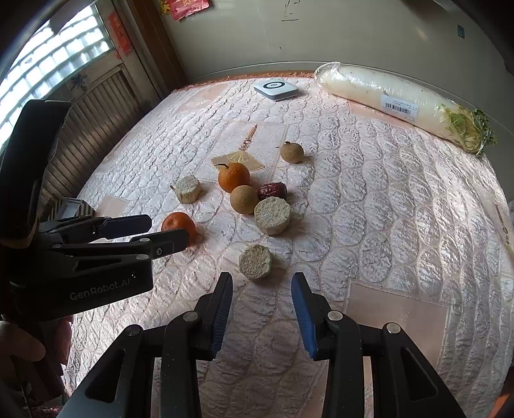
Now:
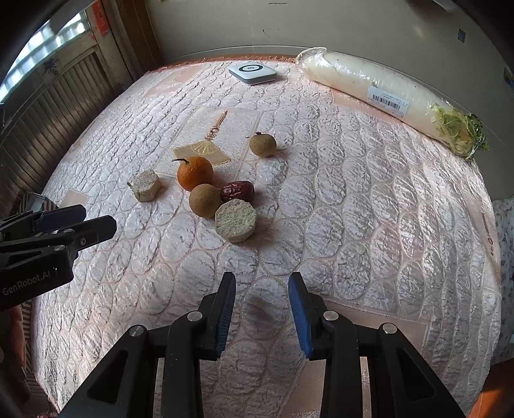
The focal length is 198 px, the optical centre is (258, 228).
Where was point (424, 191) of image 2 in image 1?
[437, 187]
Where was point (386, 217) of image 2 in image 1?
[403, 210]
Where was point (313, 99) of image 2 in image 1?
[333, 111]
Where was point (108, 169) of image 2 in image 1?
[147, 177]
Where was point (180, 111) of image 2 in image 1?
[213, 125]
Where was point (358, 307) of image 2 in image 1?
[383, 289]
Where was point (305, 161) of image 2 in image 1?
[329, 165]
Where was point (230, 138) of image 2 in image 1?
[262, 148]
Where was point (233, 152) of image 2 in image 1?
[266, 160]
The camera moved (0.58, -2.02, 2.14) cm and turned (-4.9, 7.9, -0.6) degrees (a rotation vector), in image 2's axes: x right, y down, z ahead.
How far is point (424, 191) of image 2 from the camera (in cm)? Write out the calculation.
Match in image 1: (437, 187)
Lens distortion: too large to triangulate
Depth ~ 15.5 cm
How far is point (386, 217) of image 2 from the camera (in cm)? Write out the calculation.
Match in image 1: (403, 210)
Lens distortion: too large to triangulate
Depth ~ 14.9 cm
